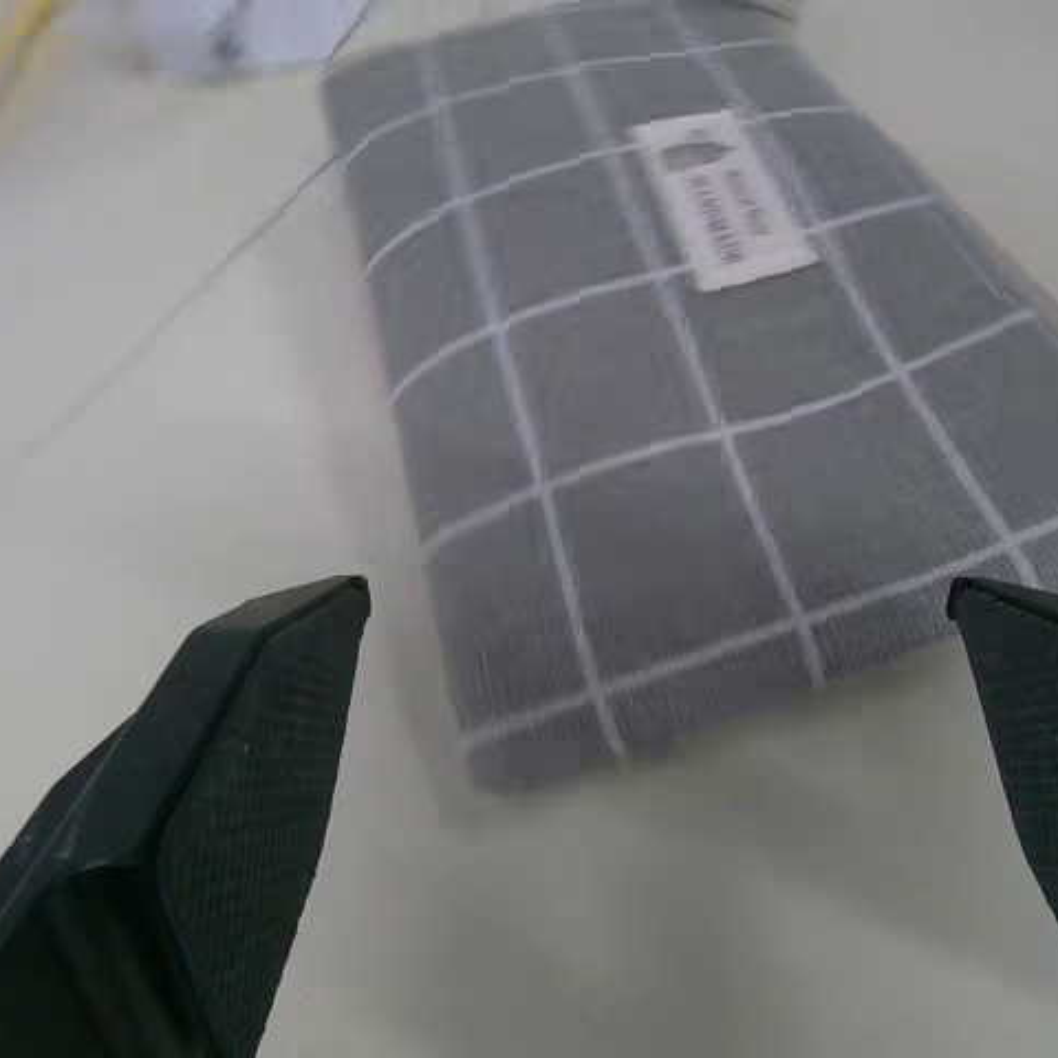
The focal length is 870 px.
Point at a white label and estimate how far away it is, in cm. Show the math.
Position in the image: (735, 225)
Edge pixels: (669, 220), (767, 175)
Size in the image = √((767 - 669)² + (220 - 175)²) = 108 px
Physical size ≈ 2.3 cm
Distance = focal length × physical size / size in the image = 870 × 2.3 / 108 = 18.5 cm
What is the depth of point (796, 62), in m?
0.209
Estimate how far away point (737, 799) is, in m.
0.129
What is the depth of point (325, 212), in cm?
26.5
